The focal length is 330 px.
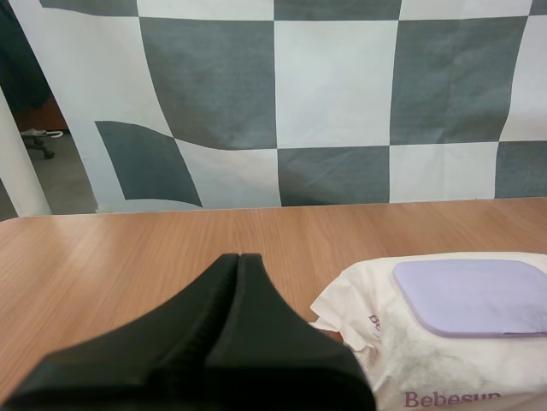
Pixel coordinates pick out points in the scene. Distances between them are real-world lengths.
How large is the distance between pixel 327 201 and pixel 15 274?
37.1cm

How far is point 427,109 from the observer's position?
442 millimetres

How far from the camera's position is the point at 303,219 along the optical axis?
0.43m

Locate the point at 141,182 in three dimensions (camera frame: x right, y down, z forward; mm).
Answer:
(-198, -31, 475)

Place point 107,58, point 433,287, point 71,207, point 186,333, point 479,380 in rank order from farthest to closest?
1. point 71,207
2. point 107,58
3. point 433,287
4. point 479,380
5. point 186,333

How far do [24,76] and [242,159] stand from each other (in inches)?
99.32

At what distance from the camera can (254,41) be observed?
401 millimetres

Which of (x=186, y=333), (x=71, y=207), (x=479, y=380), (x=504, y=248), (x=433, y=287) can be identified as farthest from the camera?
(x=71, y=207)

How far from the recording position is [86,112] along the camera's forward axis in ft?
1.42

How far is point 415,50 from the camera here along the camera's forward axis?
0.42m

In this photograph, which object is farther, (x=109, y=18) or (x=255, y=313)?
(x=109, y=18)

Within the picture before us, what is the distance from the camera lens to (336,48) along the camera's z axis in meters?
0.41

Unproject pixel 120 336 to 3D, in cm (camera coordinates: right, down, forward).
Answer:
(-3.2, 2.6, 6.6)

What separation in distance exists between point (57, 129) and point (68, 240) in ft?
9.61

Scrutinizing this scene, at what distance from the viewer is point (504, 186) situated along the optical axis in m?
0.47

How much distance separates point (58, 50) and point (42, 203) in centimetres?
20.4

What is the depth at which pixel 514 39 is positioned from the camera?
16.06 inches

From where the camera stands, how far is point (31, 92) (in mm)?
2260

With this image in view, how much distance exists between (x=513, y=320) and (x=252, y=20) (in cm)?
38.7

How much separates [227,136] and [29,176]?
0.27 metres

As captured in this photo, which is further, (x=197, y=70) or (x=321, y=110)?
(x=321, y=110)

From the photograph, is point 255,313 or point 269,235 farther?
point 269,235

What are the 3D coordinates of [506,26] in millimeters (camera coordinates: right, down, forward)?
(278, -217, 404)
